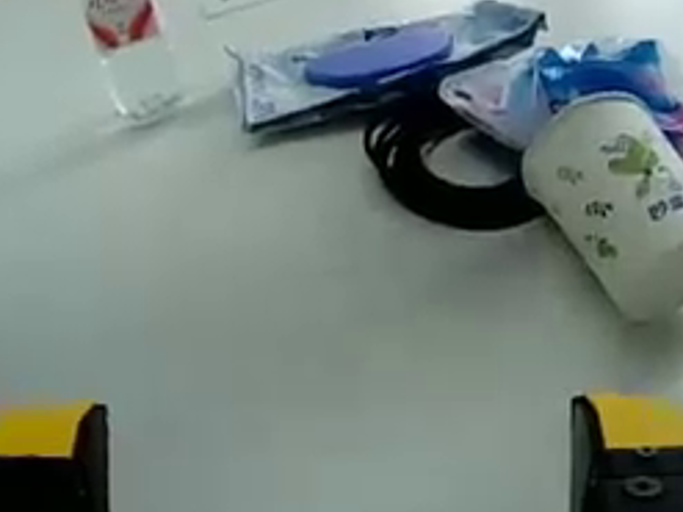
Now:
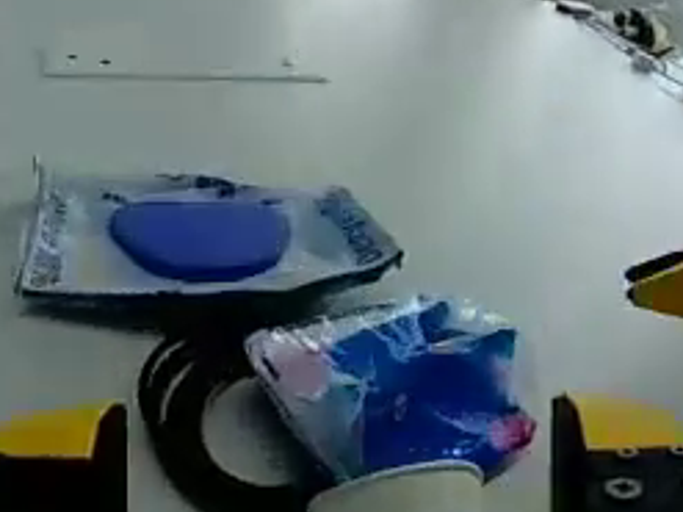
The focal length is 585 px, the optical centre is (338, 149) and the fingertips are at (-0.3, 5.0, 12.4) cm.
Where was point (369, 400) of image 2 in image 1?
[545, 84]
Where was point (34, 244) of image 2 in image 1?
[248, 97]
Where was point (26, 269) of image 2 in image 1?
[248, 113]
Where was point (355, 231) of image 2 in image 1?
[504, 18]
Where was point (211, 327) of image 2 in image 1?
[411, 110]
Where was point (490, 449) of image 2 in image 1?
[664, 131]
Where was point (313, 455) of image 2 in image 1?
[518, 147]
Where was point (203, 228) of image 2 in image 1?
[381, 50]
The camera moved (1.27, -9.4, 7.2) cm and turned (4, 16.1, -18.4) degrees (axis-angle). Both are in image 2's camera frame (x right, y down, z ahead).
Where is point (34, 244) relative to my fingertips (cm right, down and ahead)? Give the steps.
In image 1: (248, 97)
Lens distortion: too large to triangulate
Estimated depth: about 28.0 cm
Right of the camera: about -16.3 cm
Down from the camera: about 5.1 cm
Offset = (right, down, depth) - fingertips = (-16.3, 5.1, 28.0) - (-0.3, 5.0, 12.4) = (-16.0, 0.1, 15.6) cm
Is that point where the fingertips would close? no
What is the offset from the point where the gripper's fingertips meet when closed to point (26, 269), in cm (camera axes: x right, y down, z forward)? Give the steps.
In image 1: (248, 113)
Lens distortion: too large to triangulate
Estimated depth: about 26.6 cm
Right of the camera: about -16.1 cm
Down from the camera: about 6.2 cm
Offset = (right, down, depth) - fingertips = (-16.1, 6.2, 26.6) - (-0.3, 5.0, 12.4) = (-15.8, 1.2, 14.2) cm
Is that point where the fingertips would close? no
